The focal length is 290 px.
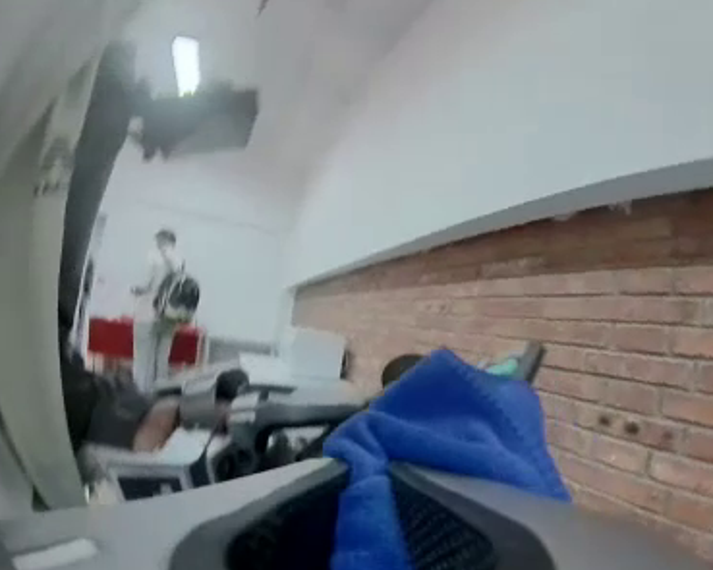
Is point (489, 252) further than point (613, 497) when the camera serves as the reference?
Yes

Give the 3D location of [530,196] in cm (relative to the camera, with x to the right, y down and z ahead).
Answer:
(39.5, -21.2, 60.2)

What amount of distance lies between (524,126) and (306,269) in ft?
7.03

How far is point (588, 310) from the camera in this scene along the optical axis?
547mm

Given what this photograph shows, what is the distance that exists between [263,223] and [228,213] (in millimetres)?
490

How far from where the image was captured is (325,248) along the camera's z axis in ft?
6.94

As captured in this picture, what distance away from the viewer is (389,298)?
4.688 ft

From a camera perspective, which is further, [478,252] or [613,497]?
[478,252]

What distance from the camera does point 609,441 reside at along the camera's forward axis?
1.402ft

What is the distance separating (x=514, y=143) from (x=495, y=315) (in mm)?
476

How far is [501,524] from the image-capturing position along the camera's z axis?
0.176ft

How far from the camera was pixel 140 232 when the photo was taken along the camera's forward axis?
3.31 m

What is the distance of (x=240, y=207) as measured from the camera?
3871 millimetres

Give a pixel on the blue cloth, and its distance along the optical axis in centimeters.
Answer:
(368,555), 7.6 centimeters

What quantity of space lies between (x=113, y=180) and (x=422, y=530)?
15.717 ft

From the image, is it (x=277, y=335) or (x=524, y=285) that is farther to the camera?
(x=277, y=335)

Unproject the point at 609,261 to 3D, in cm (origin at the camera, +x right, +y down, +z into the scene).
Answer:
(55.5, -6.5, 52.0)

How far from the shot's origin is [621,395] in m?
0.43
